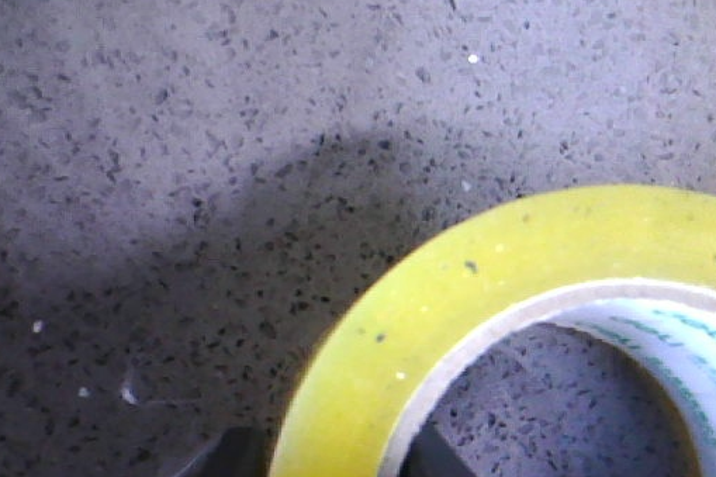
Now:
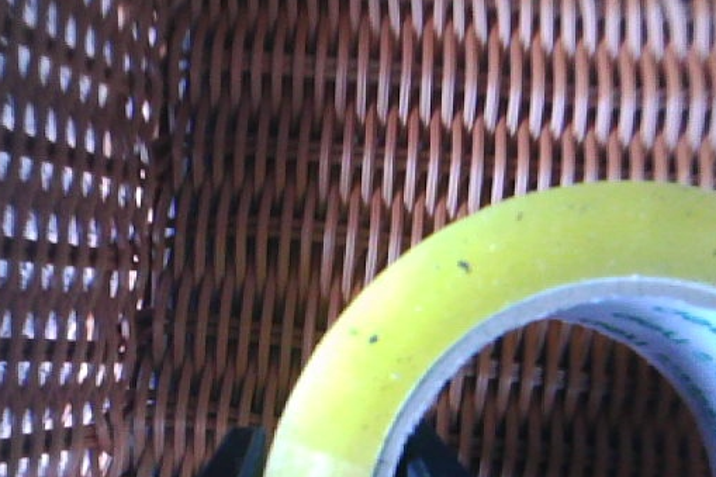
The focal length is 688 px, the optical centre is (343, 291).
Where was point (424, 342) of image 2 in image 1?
moved
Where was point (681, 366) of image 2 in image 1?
moved
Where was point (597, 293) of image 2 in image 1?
moved
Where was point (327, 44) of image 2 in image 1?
out of view
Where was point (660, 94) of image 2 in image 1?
out of view
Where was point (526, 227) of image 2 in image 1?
moved
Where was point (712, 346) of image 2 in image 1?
moved
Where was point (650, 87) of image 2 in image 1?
out of view
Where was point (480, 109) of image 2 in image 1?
out of view
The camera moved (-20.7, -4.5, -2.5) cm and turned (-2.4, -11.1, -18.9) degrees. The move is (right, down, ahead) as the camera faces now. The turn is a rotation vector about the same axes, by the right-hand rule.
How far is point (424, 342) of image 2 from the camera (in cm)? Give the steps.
In image 1: it moved, so can't triangulate
Depth by eye: about 9.2 cm
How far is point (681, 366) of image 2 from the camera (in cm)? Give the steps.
In image 1: it moved, so can't triangulate
Depth by eye: about 13.1 cm
